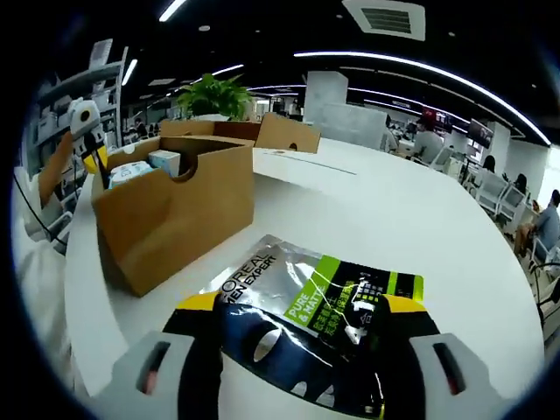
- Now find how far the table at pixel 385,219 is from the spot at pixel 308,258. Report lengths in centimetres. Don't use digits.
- Fifteen centimetres.
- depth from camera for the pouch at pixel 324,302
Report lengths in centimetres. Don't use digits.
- Twelve centimetres.
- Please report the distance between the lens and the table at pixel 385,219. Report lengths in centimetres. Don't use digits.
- Twenty-four centimetres.
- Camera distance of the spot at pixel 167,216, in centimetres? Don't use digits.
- Eleven centimetres.
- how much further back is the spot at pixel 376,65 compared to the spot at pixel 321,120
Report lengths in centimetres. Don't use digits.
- Two hundred eleven centimetres.
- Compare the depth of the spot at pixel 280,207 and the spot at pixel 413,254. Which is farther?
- The spot at pixel 280,207.
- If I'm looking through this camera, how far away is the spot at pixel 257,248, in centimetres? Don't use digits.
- Seventeen centimetres.
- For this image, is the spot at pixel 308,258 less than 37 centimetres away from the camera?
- Yes.
